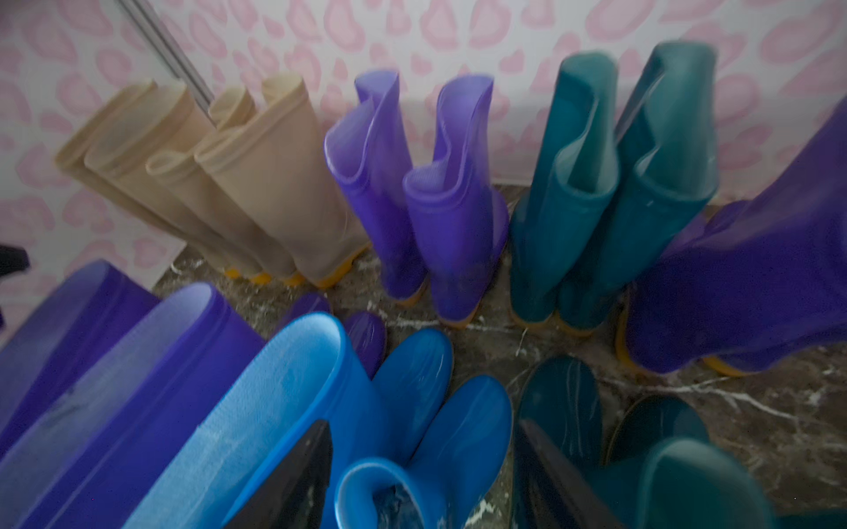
Describe the move, relative to the hand, that would put the fingertips at the purple boot @ 457,208. Round it.
Answer: right 3 cm / up 3 cm / forward 15 cm
how much further does the gripper need to advance to be level with the teal boot @ 575,180
Round it.
Answer: 14 cm
From the jaws, how far left or right is the teal boot @ 575,180? Round it.
Answer: right 10 cm
